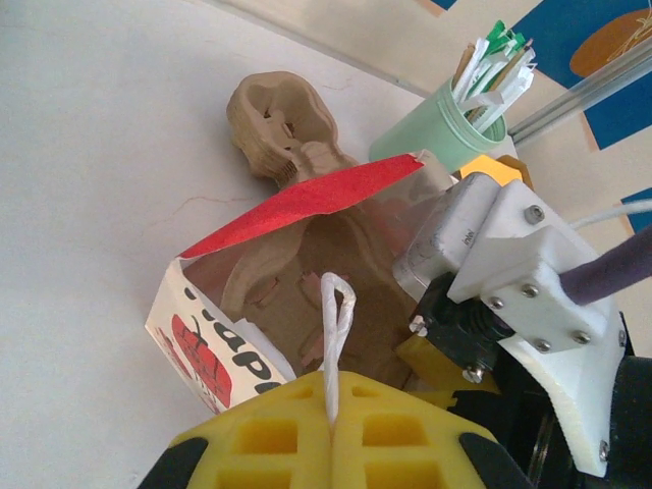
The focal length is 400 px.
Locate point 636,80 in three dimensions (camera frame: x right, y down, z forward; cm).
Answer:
(59.5, -31.3, 76.2)

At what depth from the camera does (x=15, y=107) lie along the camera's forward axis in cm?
34.7

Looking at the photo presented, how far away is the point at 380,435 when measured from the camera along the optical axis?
0.239 feet

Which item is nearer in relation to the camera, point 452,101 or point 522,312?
point 522,312

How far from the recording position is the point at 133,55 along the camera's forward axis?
0.431m

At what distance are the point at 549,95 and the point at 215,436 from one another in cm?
97.7

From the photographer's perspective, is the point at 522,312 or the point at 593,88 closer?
the point at 522,312

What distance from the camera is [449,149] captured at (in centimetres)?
49.9

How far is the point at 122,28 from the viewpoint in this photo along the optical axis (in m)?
0.436

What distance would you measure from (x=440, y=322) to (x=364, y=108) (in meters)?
0.572

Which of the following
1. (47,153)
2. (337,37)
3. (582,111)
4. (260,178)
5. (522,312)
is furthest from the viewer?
(582,111)

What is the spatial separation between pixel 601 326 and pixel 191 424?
0.328 meters

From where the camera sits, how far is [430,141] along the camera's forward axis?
50.4 cm

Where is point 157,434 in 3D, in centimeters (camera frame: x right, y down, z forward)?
(-13.4, 15.1, 31.5)

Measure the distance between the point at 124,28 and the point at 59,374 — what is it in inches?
14.39

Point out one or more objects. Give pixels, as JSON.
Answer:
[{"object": "white handle", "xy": [334, 326]}]

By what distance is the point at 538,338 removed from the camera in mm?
92

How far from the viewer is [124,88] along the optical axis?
411mm
